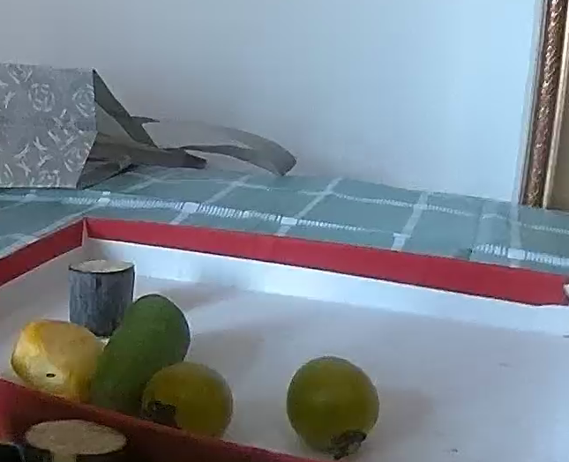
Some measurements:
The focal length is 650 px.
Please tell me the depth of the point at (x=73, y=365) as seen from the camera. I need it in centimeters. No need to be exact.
approximately 26 centimeters
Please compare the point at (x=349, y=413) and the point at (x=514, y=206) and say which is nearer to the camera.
the point at (x=349, y=413)
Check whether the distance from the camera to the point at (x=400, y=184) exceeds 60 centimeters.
yes
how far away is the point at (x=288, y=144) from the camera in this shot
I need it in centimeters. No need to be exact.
approximately 86 centimeters
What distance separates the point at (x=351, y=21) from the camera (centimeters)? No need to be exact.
approximately 80 centimeters
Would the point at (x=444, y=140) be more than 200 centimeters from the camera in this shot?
no
